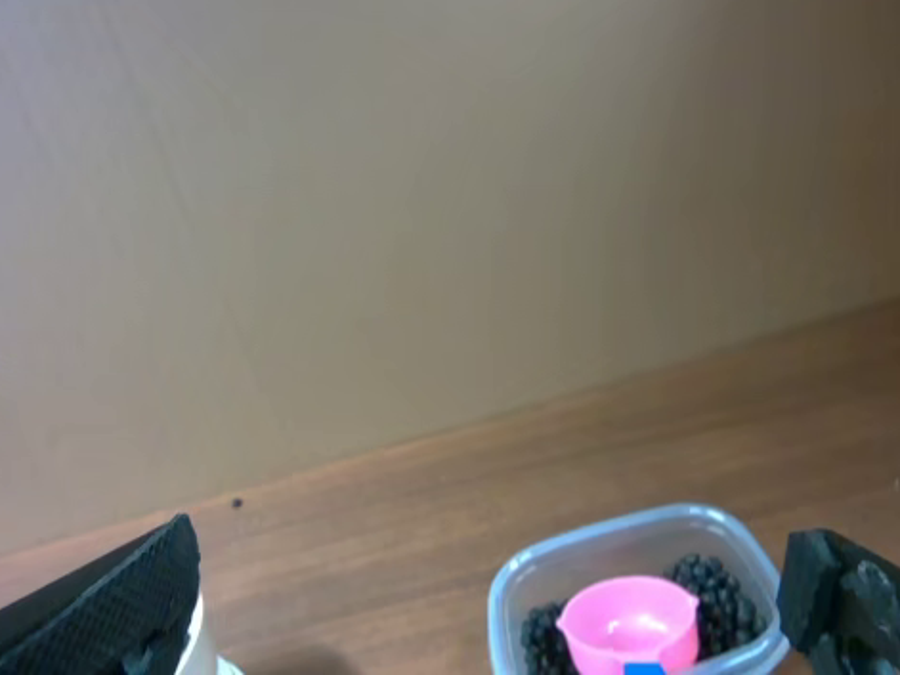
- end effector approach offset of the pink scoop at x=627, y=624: 18.6 cm.
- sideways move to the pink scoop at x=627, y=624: Right by 7.4 cm.
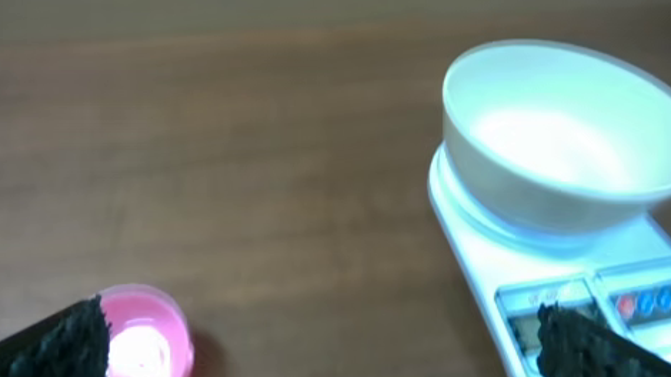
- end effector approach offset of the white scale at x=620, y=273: 17.5 cm.
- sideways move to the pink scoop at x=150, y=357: Left by 10.4 cm.
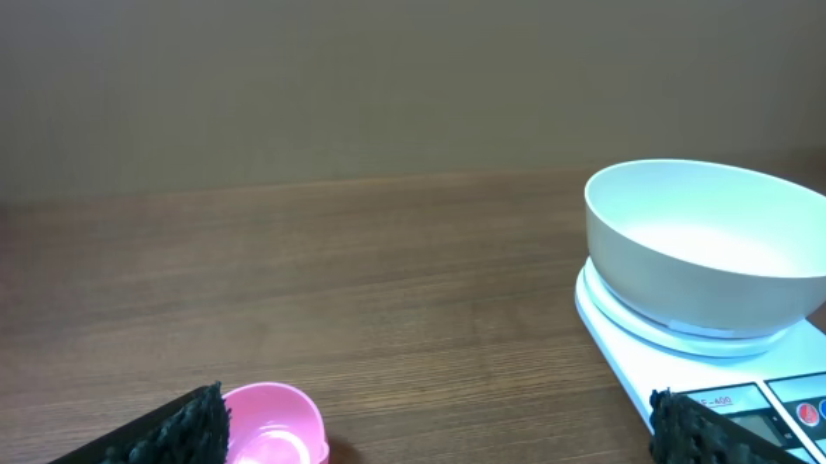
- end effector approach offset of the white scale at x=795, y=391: 13.7 cm.
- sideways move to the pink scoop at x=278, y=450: Left by 9.3 cm.
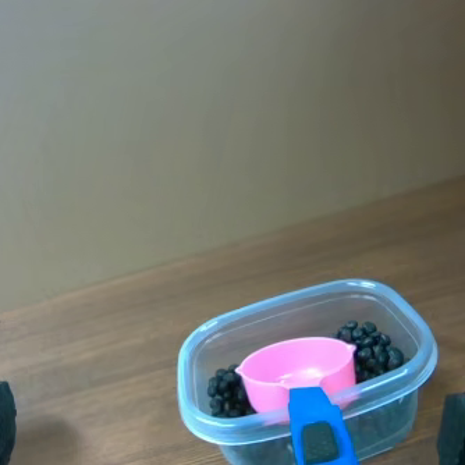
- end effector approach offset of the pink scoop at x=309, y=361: 18.8 cm.
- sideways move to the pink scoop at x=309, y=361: Right by 5.2 cm.
